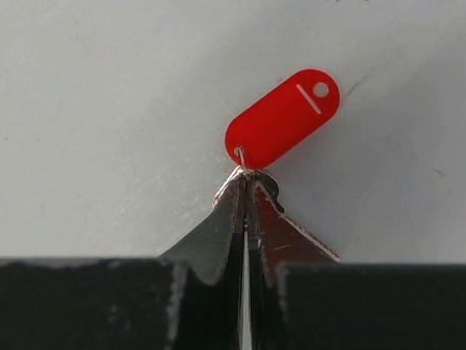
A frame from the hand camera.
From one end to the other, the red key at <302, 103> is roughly five centimetres.
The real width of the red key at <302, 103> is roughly two centimetres.
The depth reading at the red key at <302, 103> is fifteen centimetres.
